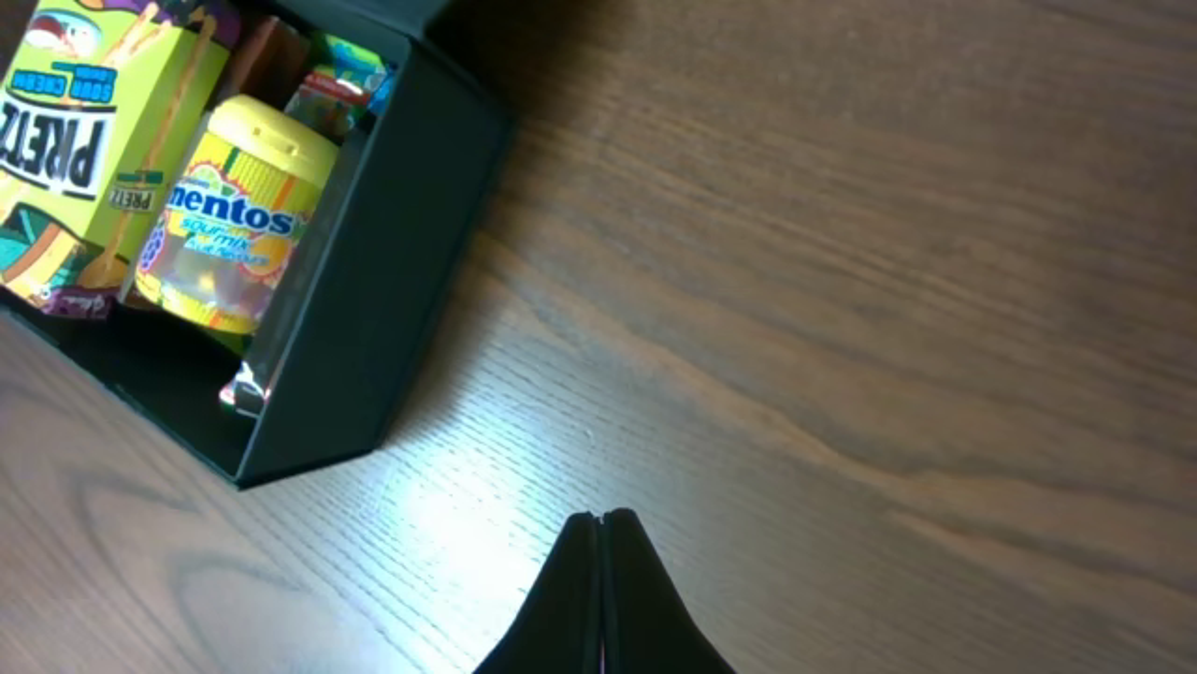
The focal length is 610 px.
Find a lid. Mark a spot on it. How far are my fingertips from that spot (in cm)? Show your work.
Where the fingertips would meet: pixel (591, 557), depth ≈ 9.5 cm
Lid: pixel (247, 122), depth ≈ 24.0 cm
Ahead = object depth − fingertip depth = 24.0 − 9.5 = 14.5 cm
Right of the fingertips ≈ -13.7 cm
Down from the fingertips ≈ -11.9 cm
Distance = √(ahead² + right² + down²) = √(14.5² + (-13.7)² + (-11.9)²) = 23.2 cm
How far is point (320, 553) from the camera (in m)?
0.314
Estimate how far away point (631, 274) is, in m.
0.263
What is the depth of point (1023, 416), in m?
0.217
